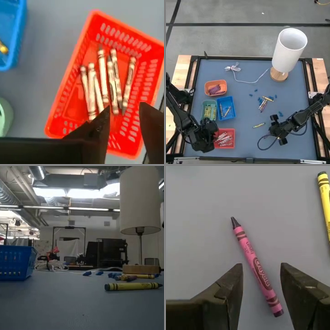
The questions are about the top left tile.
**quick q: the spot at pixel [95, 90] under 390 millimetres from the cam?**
Yes

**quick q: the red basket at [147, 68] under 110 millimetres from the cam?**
No

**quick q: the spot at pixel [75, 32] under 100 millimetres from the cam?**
No

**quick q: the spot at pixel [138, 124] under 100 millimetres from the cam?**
No

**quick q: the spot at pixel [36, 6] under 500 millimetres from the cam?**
Yes

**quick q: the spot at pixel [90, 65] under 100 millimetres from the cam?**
No

